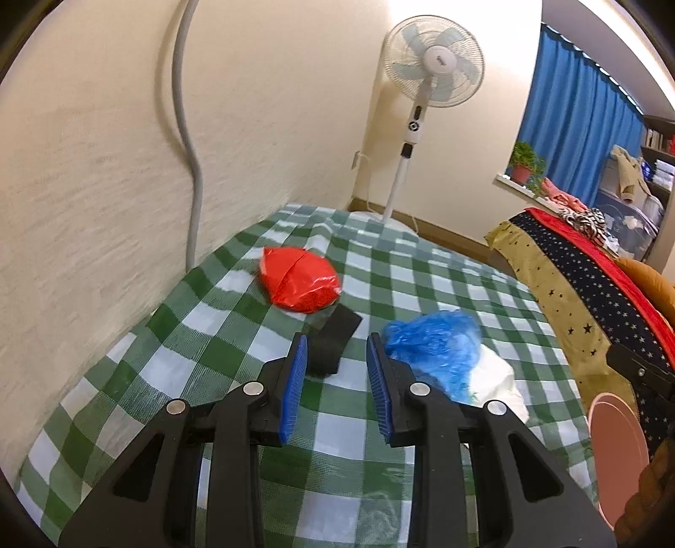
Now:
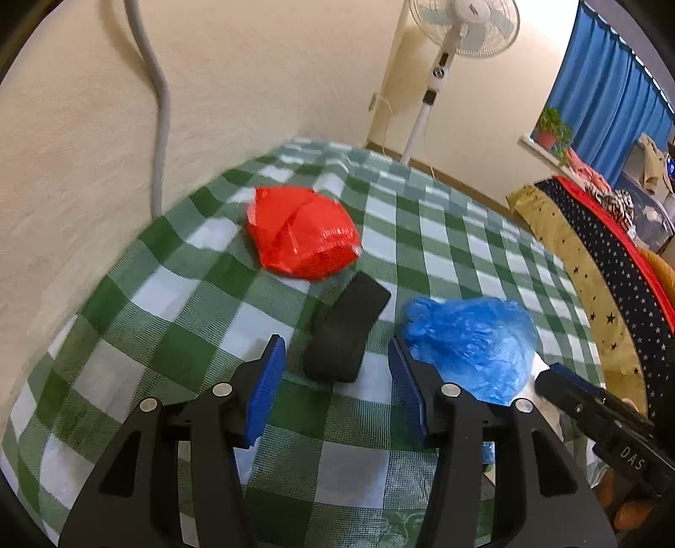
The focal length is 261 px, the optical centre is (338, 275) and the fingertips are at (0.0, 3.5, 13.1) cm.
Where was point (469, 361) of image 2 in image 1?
[432, 353]
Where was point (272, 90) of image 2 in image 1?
[270, 165]
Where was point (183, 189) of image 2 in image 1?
[208, 246]
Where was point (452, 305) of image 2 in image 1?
[415, 321]
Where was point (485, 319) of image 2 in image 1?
[440, 326]
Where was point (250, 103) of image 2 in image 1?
[254, 179]
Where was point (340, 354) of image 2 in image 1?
[326, 353]
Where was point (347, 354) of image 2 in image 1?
[330, 357]
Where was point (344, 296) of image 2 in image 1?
[328, 321]
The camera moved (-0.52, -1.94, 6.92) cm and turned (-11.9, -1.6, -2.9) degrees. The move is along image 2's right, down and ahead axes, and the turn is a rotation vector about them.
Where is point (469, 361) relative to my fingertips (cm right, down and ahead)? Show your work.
In image 1: (432, 353)
Lens distortion: large, but it has little effect on this depth
Corrected for the turn = (432, 353) rotated by (11.9, 1.6, 2.9) degrees = (434, 302)
Parallax in y = 302 − 361 = -59 px
Pixels from centre = 302 − 275 = 27 px
Depth = (focal length × move down − pixels from centre × move ahead) ÷ parallax = (261 × (-1.94) − 27 × 6.92) ÷ (-59) = (-506.34 − 186.84) ÷ (-59) = -693.18 ÷ (-59) = 11.7 cm
Right of the camera ≈ 6.8 cm
Down from the camera ≈ 4.4 cm
From the fingertips = (right, down, depth) − fingertips = (6.8, 4.4, 11.7) − (0.0, 3.5, 13.1) = (6.8, 0.9, -1.4) cm
Is that point where the fingertips would close? no
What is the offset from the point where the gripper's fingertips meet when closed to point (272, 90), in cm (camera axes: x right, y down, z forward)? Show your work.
In image 1: (270, 165)
Lens distortion: too large to triangulate
Estimated depth ≈ 22.4 cm
Right of the camera ≈ -7.1 cm
Down from the camera ≈ -20.2 cm
From the fingertips = (right, down, depth) − fingertips = (-7.1, -20.2, 22.4) − (0.0, 3.5, 13.1) = (-7.1, -23.7, 9.3) cm
Is that point where the fingertips would close? no
